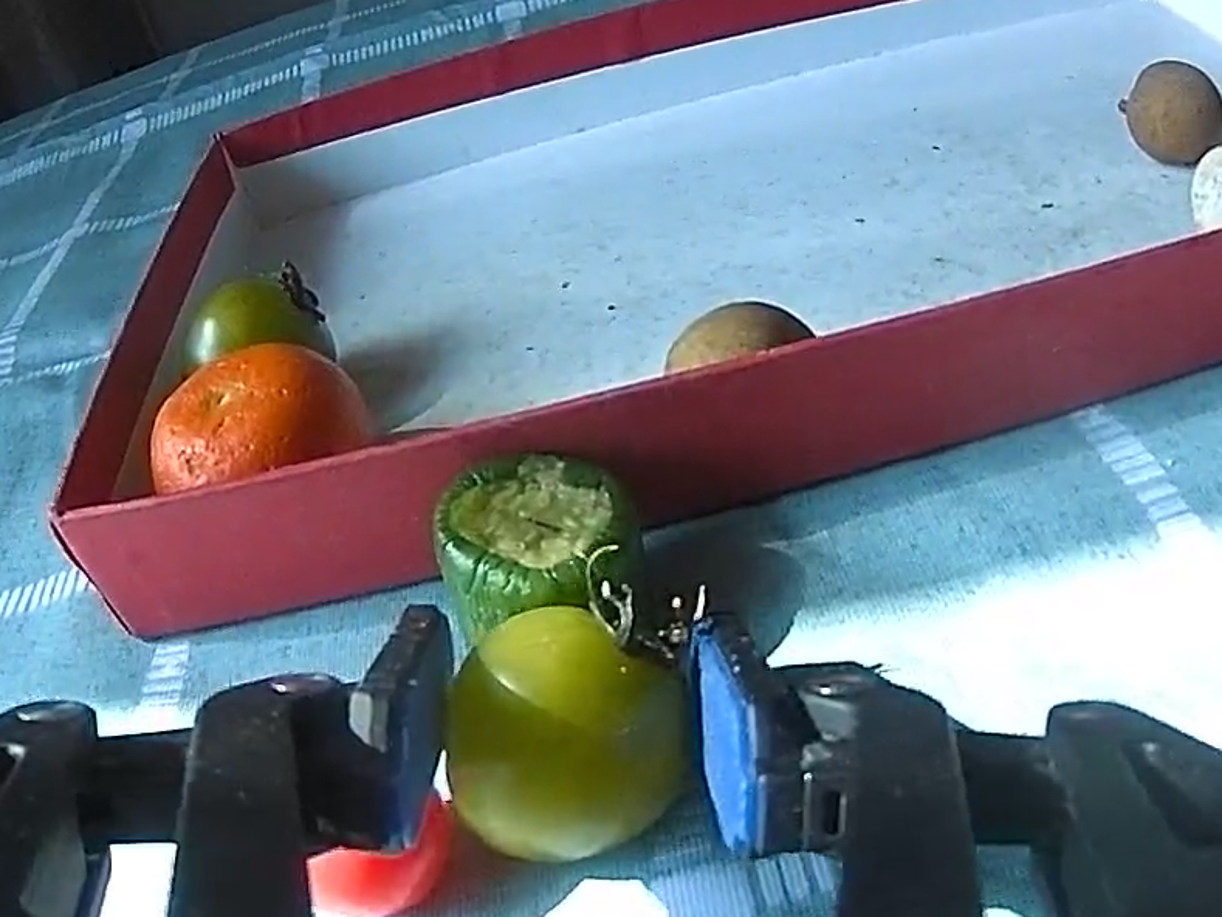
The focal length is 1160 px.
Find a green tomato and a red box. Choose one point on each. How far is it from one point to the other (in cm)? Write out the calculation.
Green tomato: pixel (250, 310), depth ≈ 24.6 cm
Red box: pixel (782, 141), depth ≈ 31.6 cm
Difference in the image plane ≈ 13.8 cm
Depth difference = 31.6 - 24.6 = 7.0 cm
Distance = √(difference in the image plane² + depth difference²) = √(13.8² + 7.0²) = 15.5 cm
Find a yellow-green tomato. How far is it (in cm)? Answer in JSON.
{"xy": [569, 728], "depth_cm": 13.1}
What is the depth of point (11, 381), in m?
0.320
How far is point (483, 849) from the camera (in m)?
0.152
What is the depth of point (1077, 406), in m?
0.199
